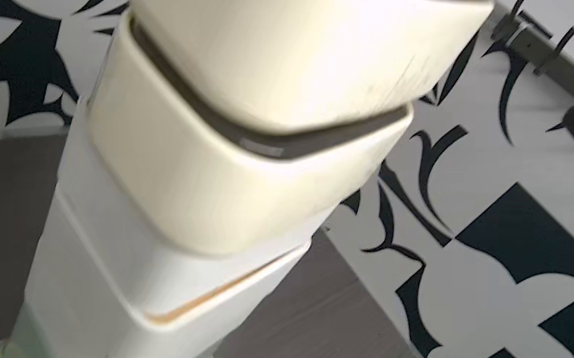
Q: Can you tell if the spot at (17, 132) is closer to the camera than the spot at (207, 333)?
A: no
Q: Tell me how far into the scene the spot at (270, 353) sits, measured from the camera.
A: approximately 70.2 cm
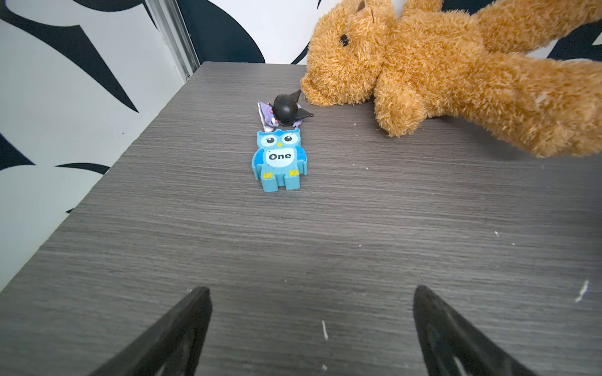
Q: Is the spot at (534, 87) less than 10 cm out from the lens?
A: no
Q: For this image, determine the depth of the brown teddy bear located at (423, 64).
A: approximately 23.2 cm
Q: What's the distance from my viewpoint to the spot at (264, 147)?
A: approximately 22.3 cm
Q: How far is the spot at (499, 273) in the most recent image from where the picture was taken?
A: approximately 16.0 cm
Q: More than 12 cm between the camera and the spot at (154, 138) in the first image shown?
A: yes
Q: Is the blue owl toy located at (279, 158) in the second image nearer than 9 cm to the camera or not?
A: no
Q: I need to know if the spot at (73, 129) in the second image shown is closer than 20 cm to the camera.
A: no
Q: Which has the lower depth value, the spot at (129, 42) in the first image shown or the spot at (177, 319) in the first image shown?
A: the spot at (129, 42) in the first image shown
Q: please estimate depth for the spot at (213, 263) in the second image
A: approximately 16.8 cm
